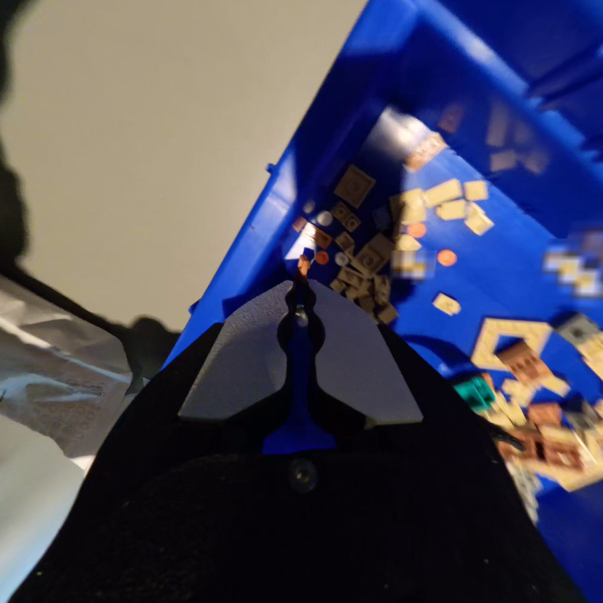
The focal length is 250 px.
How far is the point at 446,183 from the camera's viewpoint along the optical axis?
126 millimetres

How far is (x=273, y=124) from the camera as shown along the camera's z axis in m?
0.13

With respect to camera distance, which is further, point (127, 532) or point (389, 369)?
point (389, 369)

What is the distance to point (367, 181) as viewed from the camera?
0.13 m

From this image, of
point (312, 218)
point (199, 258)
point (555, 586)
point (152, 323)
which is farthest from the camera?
point (152, 323)

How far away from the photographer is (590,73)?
0.06 meters

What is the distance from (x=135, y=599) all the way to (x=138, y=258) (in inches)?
7.07

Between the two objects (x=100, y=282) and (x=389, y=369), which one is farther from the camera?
(x=100, y=282)

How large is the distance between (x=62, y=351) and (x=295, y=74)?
0.720ft

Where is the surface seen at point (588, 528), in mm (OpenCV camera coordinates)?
(188, 149, 166)

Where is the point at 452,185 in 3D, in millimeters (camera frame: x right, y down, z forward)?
(75, -57, 125)

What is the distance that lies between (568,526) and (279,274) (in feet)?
0.86

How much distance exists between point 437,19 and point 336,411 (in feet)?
0.36

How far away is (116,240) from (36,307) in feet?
0.26

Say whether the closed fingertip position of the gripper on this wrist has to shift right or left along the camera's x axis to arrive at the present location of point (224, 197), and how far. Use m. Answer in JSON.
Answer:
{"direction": "left", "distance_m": 0.046}

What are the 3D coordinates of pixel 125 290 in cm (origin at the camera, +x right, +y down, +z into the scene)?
(-13.0, -0.8, 18.6)

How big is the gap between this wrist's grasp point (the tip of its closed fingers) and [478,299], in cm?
10.4

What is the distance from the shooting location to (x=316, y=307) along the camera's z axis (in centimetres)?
10.4

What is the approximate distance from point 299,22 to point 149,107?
3.46 inches

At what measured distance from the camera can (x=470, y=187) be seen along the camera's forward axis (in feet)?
0.41

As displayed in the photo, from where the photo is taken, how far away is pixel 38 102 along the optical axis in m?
0.14

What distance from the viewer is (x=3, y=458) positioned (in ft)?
1.17

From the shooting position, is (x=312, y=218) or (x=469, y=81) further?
(x=312, y=218)

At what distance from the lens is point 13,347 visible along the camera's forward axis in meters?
0.17

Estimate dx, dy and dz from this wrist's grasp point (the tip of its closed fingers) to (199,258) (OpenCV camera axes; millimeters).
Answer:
(-67, -19, 24)

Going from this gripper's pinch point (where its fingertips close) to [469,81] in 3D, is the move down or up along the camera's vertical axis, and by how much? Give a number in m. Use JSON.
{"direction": "up", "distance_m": 0.060}

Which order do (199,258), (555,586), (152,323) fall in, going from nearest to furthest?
(555,586) → (199,258) → (152,323)
